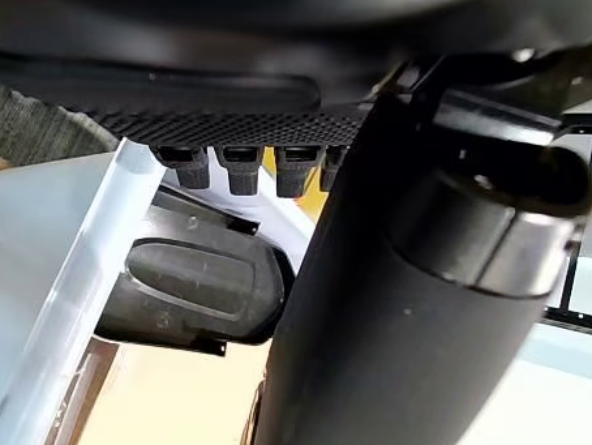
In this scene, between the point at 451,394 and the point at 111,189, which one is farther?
the point at 111,189

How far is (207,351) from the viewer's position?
413 millimetres

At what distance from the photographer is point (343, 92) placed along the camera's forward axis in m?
0.06

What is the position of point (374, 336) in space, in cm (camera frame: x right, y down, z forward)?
(1.2, 1.7, 5.9)

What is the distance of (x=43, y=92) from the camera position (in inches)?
2.32

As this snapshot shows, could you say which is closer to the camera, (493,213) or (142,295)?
(493,213)

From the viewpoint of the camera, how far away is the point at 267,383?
0.247ft

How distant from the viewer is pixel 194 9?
4.7 centimetres

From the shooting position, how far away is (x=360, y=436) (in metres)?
0.07

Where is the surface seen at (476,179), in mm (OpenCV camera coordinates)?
(23, -6, 52)

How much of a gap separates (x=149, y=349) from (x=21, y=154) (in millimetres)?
443

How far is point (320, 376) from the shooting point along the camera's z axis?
0.06 meters

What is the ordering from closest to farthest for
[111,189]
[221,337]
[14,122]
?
[111,189] → [221,337] → [14,122]

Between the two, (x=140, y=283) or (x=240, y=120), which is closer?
(x=240, y=120)

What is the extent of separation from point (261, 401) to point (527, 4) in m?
0.08

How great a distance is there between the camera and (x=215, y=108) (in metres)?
0.07

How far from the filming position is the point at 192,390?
1.392 ft

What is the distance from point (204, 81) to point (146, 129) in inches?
1.42

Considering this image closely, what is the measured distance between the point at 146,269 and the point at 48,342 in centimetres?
12.5

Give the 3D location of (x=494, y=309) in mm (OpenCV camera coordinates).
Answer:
(27, 12, 56)

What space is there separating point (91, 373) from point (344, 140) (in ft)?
1.11

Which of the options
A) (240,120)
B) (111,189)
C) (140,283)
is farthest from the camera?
(140,283)
